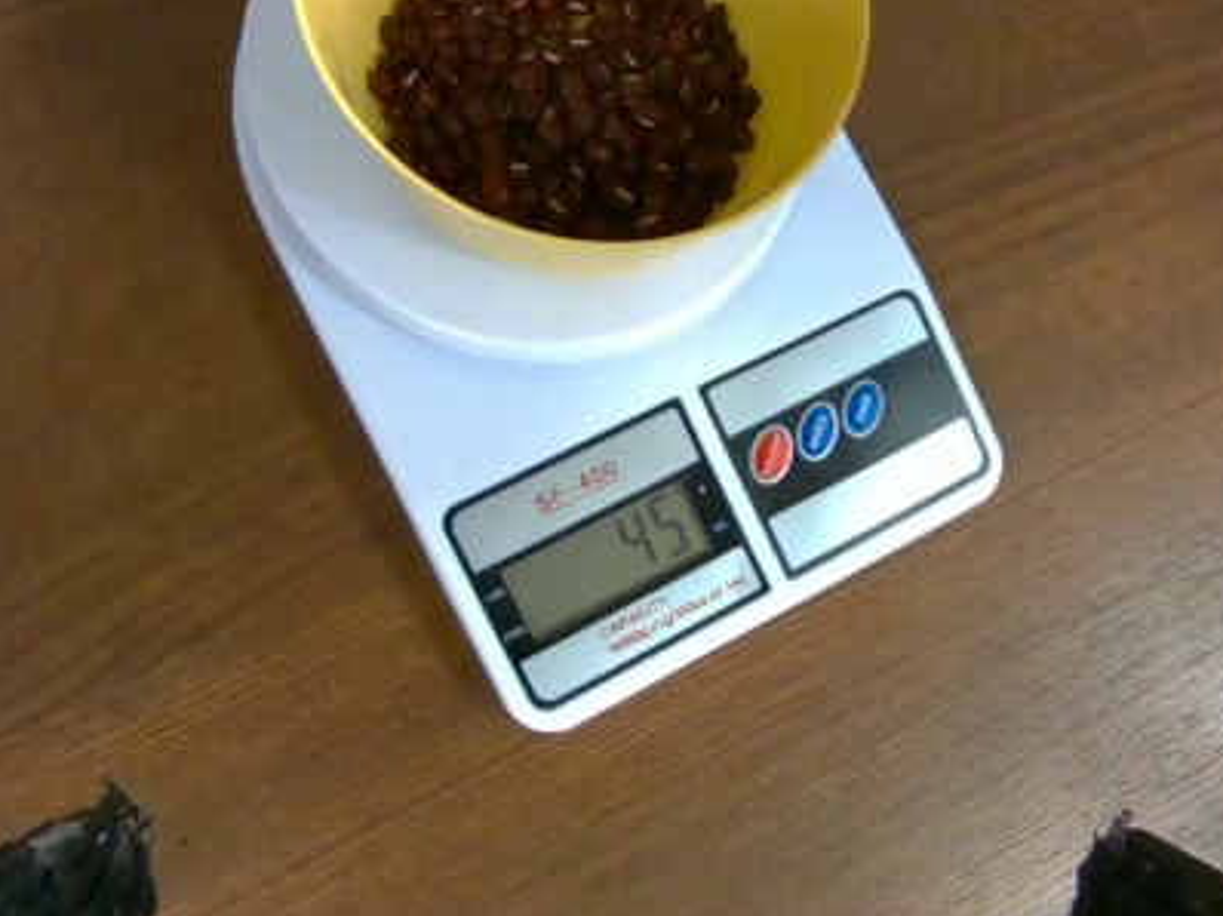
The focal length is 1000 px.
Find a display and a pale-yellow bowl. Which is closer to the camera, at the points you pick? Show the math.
Display: at (646, 539), depth ~ 25.5 cm
Pale-yellow bowl: at (818, 29), depth ~ 22.6 cm
Compare the depths: 22.6 < 25.5
Closer to the camera: pale-yellow bowl
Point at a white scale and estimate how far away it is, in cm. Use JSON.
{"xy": [680, 431], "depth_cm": 25.7}
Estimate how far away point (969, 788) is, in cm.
27.8
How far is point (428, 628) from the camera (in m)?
0.261
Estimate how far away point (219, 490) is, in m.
0.258
